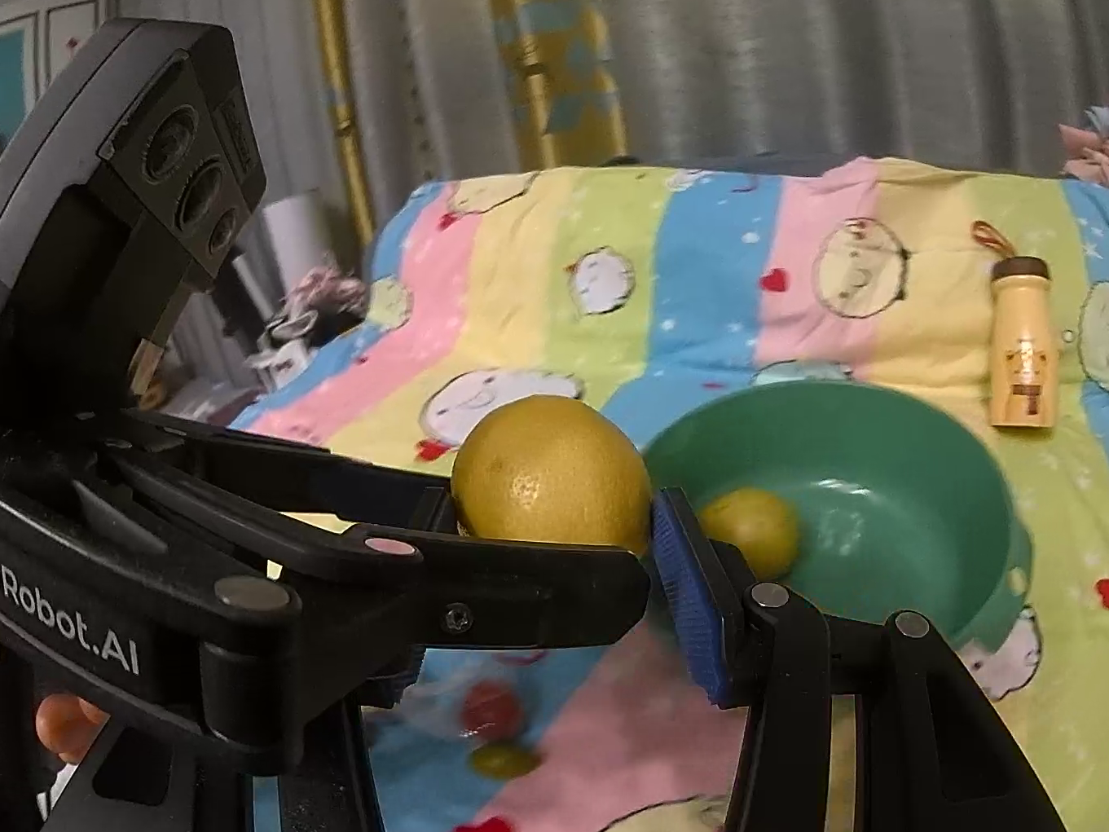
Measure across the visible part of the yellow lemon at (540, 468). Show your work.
Actual size: about 4.7 cm
Endpoints: (455, 460), (648, 480)
Size in pixels = sqrt((648 - 455)^2 + (480 - 460)^2) = 194 px
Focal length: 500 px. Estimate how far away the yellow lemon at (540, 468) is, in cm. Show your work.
Depth = focal length * actual size / size in pixels = 500 * 4.7 / 194 = 12.1 cm
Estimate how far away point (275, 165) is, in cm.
125.6
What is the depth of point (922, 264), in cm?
36.1
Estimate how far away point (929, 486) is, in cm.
22.8
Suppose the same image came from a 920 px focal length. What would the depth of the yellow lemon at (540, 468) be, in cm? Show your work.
Depth = focal length * actual size / size in pixels = 920 * 4.7 / 194 = 22.3 cm
